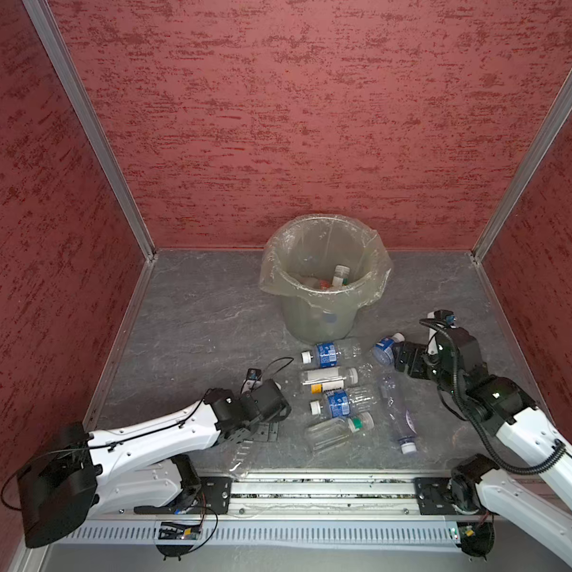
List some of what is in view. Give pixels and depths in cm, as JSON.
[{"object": "tall clear bottle white cap", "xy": [402, 410], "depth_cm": 88.5}, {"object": "clear plastic bin liner", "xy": [330, 264], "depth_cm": 101.0}]
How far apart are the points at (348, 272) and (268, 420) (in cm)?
49.2
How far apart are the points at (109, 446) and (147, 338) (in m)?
0.617
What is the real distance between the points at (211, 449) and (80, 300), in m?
0.506
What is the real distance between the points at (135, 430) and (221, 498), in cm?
38.1
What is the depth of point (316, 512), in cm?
74.7
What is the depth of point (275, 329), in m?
1.035
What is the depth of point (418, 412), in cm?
88.1
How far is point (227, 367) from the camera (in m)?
0.953
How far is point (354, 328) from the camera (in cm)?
103.6
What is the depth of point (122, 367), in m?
0.962
